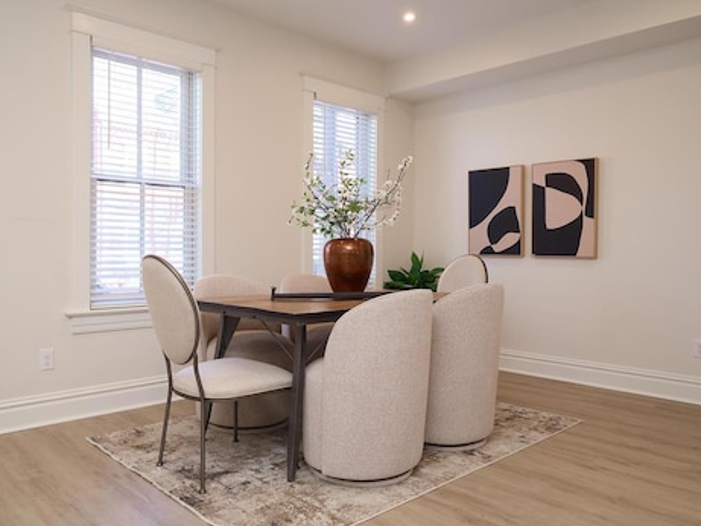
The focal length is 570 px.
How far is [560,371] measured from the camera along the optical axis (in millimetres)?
4648

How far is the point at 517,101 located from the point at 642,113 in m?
1.01

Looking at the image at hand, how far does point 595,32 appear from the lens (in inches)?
158

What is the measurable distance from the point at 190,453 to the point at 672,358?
333 centimetres

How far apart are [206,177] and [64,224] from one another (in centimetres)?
101

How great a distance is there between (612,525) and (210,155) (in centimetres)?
316

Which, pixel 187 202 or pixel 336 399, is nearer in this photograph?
pixel 336 399

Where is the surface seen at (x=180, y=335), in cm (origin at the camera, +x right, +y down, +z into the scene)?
(-71, 30, 234)

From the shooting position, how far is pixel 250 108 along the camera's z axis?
13.8 feet

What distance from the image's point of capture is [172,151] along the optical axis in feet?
12.5

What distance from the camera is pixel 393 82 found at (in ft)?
17.4

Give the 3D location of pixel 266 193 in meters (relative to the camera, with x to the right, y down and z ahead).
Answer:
(-0.64, -0.53, 4.34)

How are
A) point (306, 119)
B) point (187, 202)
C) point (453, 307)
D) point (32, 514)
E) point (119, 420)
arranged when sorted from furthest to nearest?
point (306, 119) > point (187, 202) > point (119, 420) > point (453, 307) > point (32, 514)

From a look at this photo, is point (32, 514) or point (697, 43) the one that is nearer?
point (32, 514)

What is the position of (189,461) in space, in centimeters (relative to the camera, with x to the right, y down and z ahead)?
(-75, 92, 260)

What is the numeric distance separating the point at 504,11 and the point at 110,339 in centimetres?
349

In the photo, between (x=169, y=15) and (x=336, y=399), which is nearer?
(x=336, y=399)

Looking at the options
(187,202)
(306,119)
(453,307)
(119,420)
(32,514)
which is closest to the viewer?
(32,514)

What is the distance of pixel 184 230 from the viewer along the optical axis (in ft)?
12.7

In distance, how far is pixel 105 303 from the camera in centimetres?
347

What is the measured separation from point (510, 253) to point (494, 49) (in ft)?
5.40

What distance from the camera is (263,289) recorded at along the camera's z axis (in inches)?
136

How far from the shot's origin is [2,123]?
3.02 metres
